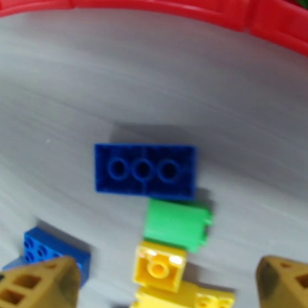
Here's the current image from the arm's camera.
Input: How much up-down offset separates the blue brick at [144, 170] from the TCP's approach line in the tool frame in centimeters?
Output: Up: 1.1 cm
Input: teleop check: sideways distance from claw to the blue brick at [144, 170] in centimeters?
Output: Left: 1.8 cm
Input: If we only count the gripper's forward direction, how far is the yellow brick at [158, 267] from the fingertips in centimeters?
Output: 3.8 cm
